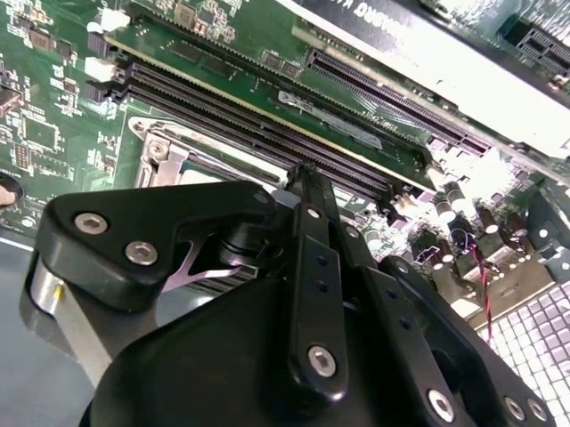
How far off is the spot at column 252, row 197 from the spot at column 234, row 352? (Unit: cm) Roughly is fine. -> 5cm
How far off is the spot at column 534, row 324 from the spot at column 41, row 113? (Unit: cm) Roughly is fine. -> 26cm
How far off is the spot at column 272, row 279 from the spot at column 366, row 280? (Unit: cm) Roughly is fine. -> 3cm
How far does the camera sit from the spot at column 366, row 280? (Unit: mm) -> 96mm
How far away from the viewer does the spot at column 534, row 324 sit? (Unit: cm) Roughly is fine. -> 17cm
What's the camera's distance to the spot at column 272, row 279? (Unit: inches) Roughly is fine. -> 3in
